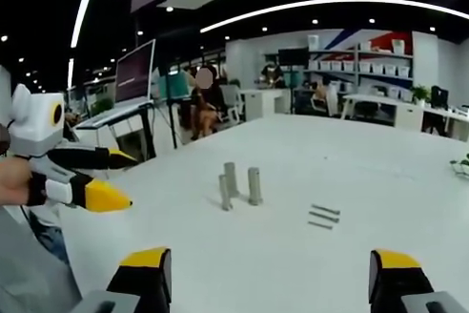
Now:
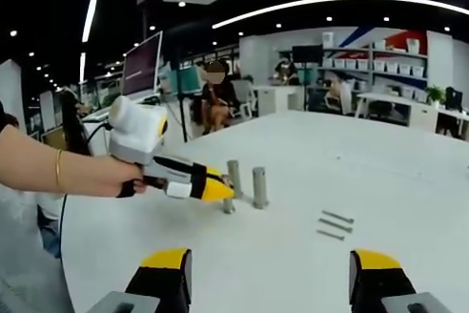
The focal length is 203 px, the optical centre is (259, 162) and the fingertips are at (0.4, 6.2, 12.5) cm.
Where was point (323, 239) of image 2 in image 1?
[313, 230]
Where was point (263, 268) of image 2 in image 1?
[262, 256]
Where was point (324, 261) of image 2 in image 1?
[316, 253]
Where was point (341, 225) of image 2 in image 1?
[329, 217]
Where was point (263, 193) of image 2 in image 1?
[258, 191]
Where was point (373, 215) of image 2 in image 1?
[361, 208]
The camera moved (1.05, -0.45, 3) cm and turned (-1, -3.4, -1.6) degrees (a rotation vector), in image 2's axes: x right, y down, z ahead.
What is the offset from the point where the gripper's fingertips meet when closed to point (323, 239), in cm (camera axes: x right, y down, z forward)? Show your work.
Same point in image 1: (313, 230)
Lens distortion: too large to triangulate
Depth by eye ≈ 24.2 cm
Right of the camera ≈ 8.3 cm
Down from the camera ≈ 10.0 cm
Offset = (right, down, depth) − fingertips = (8.3, 10.0, 24.2) − (0.4, 6.2, 12.5) = (7.9, 3.8, 11.7) cm
Between the fingers? no
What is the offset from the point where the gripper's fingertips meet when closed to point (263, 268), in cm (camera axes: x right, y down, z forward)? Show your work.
Same point in image 1: (262, 256)
Lens distortion: too large to triangulate
Depth by eye ≈ 20.7 cm
Right of the camera ≈ 0.4 cm
Down from the camera ≈ 12.0 cm
Offset = (right, down, depth) − fingertips = (0.4, 12.0, 20.7) − (0.4, 6.2, 12.5) = (0.0, 5.8, 8.2) cm
Between the fingers? no
